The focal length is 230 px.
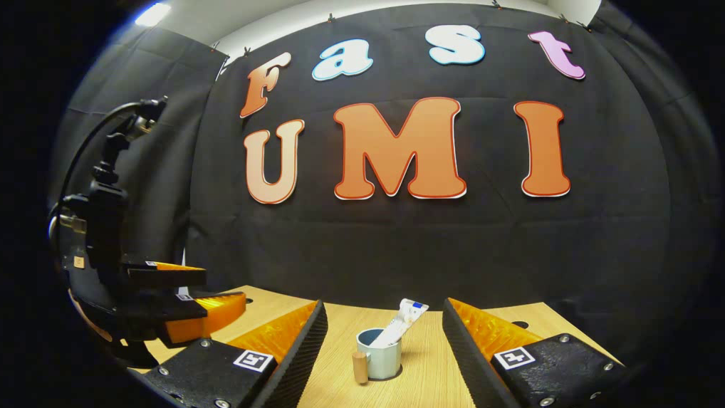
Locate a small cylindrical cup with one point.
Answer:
[381,354]

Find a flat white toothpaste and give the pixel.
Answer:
(402,322)

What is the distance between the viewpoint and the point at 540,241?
0.44 meters

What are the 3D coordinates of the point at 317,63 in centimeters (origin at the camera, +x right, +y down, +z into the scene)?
(-18.1, -58.8, 68.3)

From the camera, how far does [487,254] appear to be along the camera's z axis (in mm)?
500

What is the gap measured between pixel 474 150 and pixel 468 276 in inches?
14.50

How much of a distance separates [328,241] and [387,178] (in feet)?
0.89

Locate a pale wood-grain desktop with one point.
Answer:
(414, 399)

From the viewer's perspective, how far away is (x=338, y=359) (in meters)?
0.36

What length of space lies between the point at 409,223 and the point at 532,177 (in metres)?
0.35

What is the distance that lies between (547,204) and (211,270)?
1.19 m

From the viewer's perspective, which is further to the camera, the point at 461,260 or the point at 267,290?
the point at 267,290

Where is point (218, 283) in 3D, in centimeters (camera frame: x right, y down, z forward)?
(-61.2, 36.9, 76.3)

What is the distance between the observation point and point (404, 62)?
1.841 feet

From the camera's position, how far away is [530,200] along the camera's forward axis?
0.45 meters

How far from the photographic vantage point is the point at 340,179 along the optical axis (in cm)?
63.4

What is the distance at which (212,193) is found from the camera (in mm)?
794

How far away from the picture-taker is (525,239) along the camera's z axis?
460 millimetres

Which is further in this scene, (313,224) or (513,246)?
(313,224)

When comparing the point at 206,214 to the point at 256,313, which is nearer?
the point at 256,313
